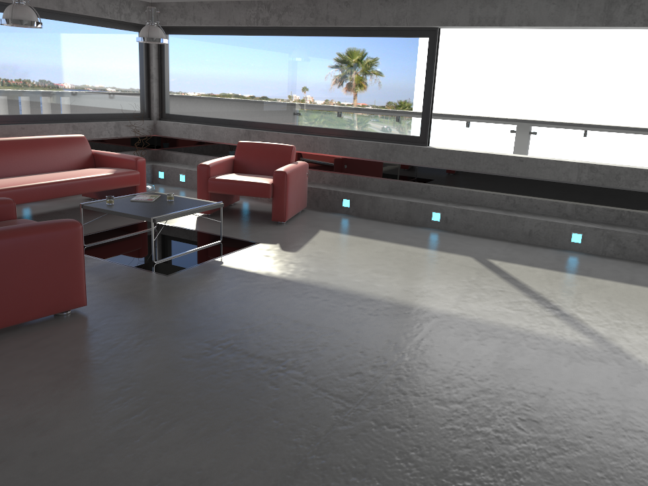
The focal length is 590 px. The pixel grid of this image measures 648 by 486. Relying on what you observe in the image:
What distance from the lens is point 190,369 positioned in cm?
347

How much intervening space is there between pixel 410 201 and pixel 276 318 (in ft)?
12.1

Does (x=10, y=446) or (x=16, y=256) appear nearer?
(x=10, y=446)

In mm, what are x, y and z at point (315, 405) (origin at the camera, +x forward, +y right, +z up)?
(3154, -44, -873)

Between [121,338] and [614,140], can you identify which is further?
[614,140]

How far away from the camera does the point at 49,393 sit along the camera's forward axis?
10.3ft

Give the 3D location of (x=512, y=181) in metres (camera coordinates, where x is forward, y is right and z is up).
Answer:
(7.23, 2.33, 0.76)

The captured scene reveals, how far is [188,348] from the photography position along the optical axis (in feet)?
12.3

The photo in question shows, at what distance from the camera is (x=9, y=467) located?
254 centimetres

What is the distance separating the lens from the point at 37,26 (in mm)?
5786

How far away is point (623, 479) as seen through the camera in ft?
8.78

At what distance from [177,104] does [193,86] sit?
1.50 ft

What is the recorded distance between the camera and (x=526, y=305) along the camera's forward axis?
4.85 meters

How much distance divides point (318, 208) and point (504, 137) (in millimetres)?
3532

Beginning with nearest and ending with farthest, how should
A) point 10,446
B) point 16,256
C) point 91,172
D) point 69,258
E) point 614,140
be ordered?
point 10,446
point 16,256
point 69,258
point 91,172
point 614,140

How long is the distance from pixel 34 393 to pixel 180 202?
317cm

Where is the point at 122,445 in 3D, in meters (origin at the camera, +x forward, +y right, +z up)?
(2.73, -0.93, -0.94)

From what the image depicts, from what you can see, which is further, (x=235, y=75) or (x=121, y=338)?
(x=235, y=75)

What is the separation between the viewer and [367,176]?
8.14 meters

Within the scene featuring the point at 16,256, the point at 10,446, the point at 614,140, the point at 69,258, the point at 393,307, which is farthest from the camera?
the point at 614,140

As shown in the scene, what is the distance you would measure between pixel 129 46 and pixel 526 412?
27.4 ft

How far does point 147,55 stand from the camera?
31.2 feet

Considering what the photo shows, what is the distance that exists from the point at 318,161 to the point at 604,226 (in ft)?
12.7
